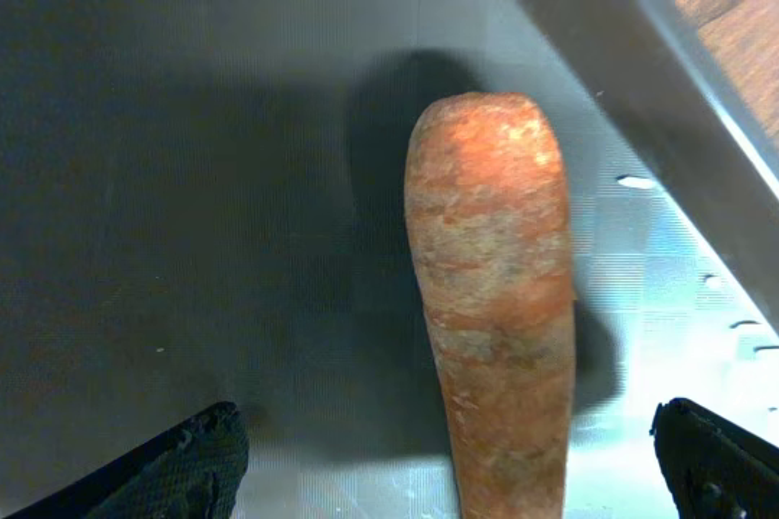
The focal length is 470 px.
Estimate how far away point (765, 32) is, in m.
0.094
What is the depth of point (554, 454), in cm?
8.2
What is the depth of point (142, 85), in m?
0.083
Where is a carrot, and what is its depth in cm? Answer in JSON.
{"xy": [488, 203], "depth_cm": 6.8}
